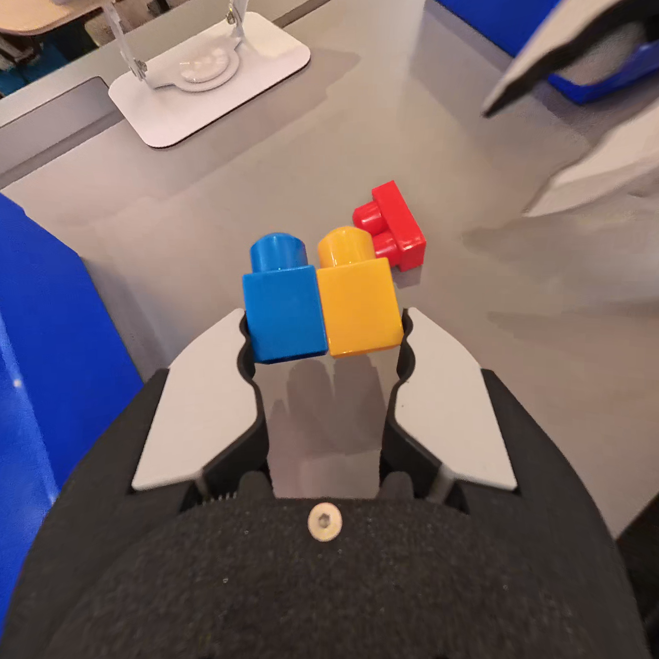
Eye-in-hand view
measured depth of the surface at (31, 458) = 20 cm
camera depth of the surface at (41, 562) = 5 cm
the grey tabletop at (214, 214) distance from viewpoint = 27 cm
